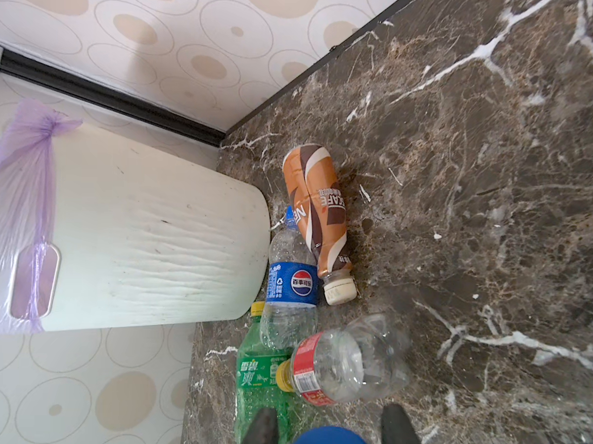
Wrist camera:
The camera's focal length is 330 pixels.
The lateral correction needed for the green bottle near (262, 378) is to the left.
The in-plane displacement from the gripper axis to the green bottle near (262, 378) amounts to 3.0 in left and 8.5 in down.
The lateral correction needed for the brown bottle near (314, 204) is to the left.
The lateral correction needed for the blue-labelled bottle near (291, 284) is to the left.
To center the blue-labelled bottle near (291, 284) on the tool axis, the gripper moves 1.6 in left and 4.6 in down.
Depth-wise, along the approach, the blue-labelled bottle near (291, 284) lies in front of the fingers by 9.3 in.
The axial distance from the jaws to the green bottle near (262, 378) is 8.1 in.
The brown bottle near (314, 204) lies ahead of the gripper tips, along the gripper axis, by 10.0 in.
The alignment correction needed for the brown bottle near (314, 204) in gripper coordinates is 0.5 in left and 1.5 in down.
